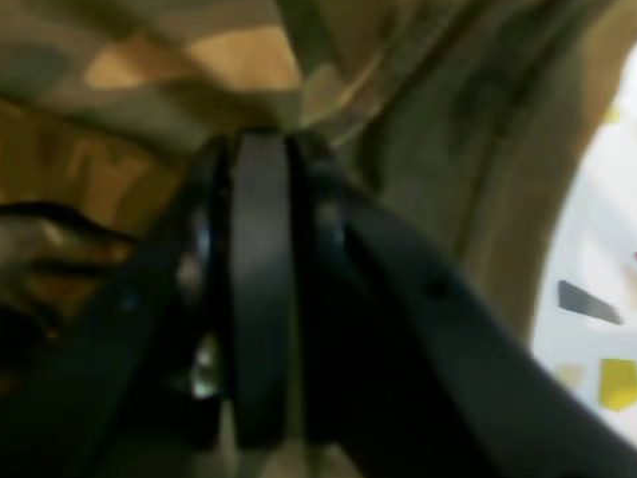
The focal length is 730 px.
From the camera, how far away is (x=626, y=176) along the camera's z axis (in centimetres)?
18.1

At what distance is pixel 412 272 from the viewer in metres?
0.08

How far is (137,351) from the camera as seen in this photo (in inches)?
2.86

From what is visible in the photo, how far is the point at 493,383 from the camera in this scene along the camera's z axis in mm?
68

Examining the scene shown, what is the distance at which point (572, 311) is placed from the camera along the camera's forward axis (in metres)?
0.18

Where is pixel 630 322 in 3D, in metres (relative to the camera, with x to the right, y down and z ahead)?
(0.075, 0.020, 0.182)

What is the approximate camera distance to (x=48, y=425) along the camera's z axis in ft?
0.21

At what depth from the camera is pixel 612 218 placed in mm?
181

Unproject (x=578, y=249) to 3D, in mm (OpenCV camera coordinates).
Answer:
(62, 2, 180)

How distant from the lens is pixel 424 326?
0.07m

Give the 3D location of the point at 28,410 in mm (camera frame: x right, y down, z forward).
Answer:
(-26, 15, 65)

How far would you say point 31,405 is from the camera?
2.61 inches
